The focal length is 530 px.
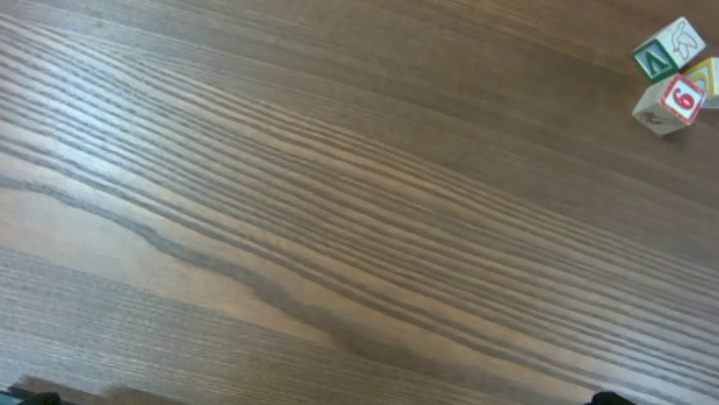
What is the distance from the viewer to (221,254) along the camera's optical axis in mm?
346

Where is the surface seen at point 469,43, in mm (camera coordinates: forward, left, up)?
(409, -81, 118)

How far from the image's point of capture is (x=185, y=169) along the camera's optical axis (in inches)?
13.89

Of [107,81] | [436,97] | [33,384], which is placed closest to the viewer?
[33,384]

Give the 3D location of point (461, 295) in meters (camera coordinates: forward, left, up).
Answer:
(0.371, -0.070, -0.065)

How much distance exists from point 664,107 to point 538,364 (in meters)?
0.207

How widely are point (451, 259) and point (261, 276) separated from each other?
0.132m

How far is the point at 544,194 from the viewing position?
397mm

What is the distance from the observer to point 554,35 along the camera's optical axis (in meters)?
0.424

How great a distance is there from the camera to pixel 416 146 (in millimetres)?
386

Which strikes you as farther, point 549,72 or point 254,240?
point 549,72

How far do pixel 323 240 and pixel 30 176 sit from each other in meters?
0.196

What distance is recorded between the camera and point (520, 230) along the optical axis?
1.274 feet

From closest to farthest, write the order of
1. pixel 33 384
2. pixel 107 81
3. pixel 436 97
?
pixel 33 384
pixel 107 81
pixel 436 97

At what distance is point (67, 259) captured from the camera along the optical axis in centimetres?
32.9

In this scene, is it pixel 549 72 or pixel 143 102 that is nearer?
pixel 143 102

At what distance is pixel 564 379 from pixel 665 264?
4.68 inches

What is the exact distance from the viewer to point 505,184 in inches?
15.48

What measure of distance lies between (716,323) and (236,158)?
372mm

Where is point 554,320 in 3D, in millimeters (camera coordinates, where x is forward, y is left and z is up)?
(380, -138, -84)

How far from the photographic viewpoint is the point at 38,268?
325 mm

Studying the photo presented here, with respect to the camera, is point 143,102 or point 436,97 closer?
point 143,102

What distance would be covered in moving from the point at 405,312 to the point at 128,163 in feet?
0.691
